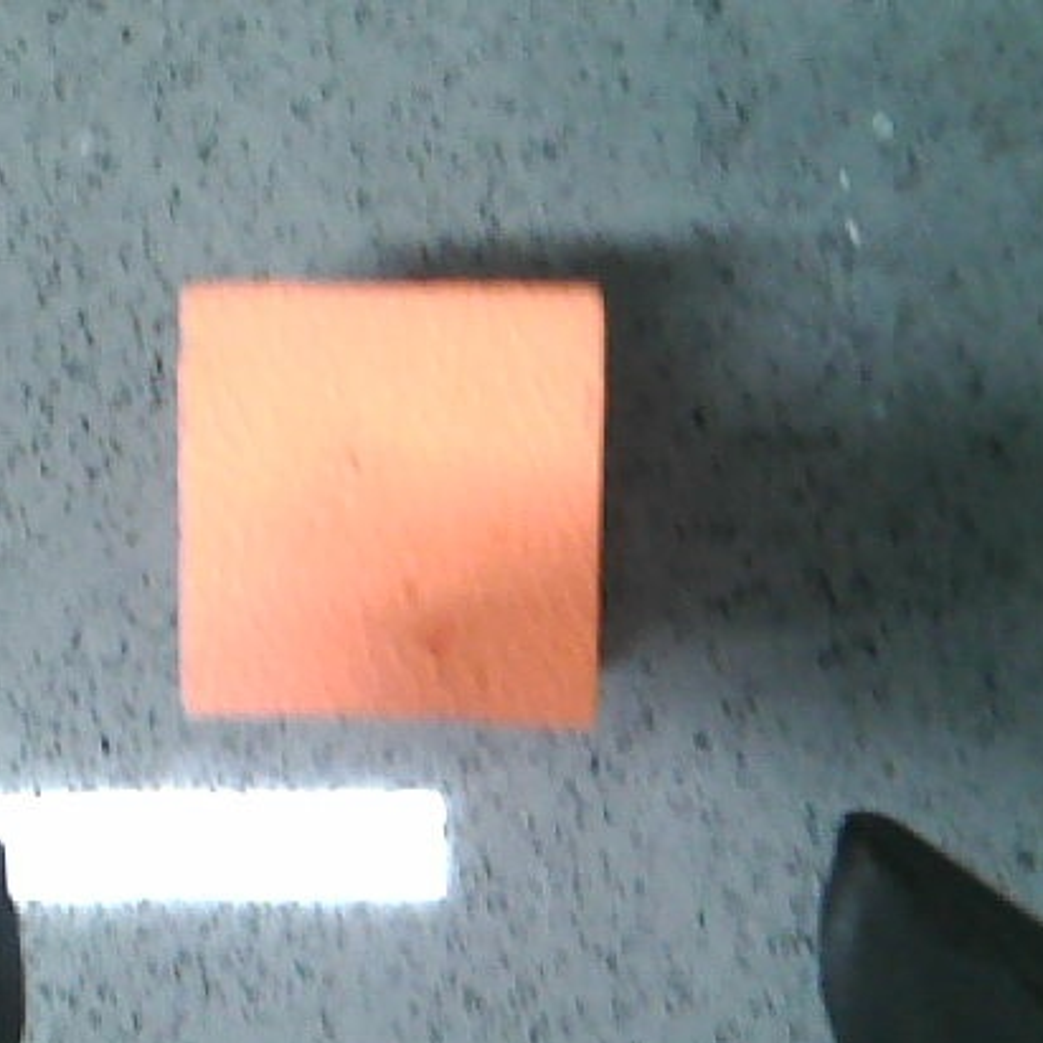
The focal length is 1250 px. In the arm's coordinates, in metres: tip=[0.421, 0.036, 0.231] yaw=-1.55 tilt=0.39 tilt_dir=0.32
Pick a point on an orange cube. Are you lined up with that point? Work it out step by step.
Orange cube: at (389, 442)
Spot straight below the gripper: (521, 753)
Offset right in the image ≈ -0.013 m
Offset up in the image ≈ 0.052 m
Image right, in the arm's axes = (cos(yaw), sin(yaw)) = (cos(-1.55), sin(-1.55)) = (0.021, -1.000)
Image up, in the arm's axes = (-sin(yaw), cos(yaw)) = (1.000, 0.021)
Move = offset right × image right + offset up × image up = -0.013 × (0.021, -1.000) + 0.052 × (1.000, 0.021) = (0.052, 0.014) m
Target = tip + move = (0.421, 0.036) + (0.052, 0.014) = (0.473, 0.050) m
Length of the move = √(0.052² + 0.014²) = 0.054 m
Lined up (within 0.02 m)? 0.054 ≥ 0.02, so no
